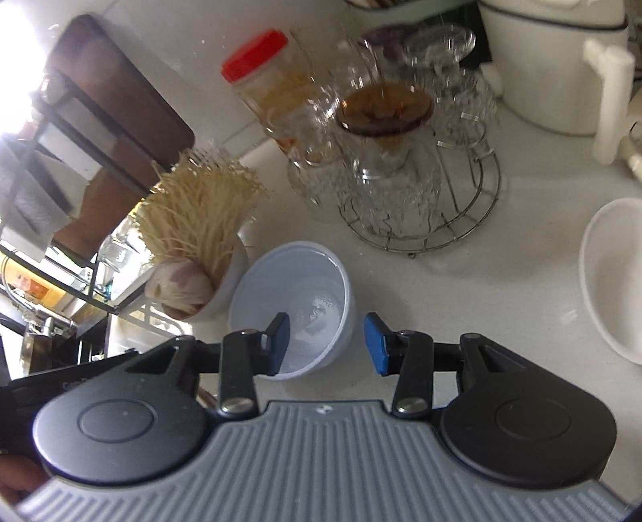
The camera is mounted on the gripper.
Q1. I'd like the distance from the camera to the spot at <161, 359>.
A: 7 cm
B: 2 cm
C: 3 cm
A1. A: 7 cm

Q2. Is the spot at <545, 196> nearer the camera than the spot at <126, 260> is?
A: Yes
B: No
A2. A: Yes

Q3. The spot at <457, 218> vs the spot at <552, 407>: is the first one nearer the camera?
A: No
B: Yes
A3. A: No

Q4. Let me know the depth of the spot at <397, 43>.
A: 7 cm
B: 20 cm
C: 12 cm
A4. B: 20 cm

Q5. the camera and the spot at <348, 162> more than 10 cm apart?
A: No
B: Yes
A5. B: Yes

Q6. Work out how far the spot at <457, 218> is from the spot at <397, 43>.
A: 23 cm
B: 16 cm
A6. B: 16 cm

